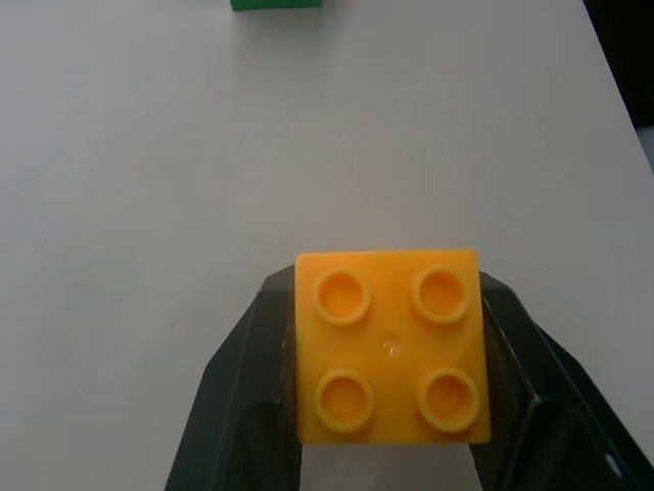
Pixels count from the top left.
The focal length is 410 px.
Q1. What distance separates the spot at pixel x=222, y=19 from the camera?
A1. The camera is 143 millimeters from the spot at pixel x=222, y=19.

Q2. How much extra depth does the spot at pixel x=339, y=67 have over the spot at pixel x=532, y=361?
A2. by 76 millimeters

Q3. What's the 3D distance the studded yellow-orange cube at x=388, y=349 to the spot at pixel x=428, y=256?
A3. They're about 18 millimeters apart.

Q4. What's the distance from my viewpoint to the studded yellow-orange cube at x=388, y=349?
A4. The camera is 69 millimeters from the studded yellow-orange cube at x=388, y=349.

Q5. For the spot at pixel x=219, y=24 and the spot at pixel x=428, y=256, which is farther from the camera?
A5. That's the spot at pixel x=219, y=24.

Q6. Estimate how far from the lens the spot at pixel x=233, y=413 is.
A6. About 57 millimeters.

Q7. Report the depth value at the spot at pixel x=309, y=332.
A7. About 71 millimeters.

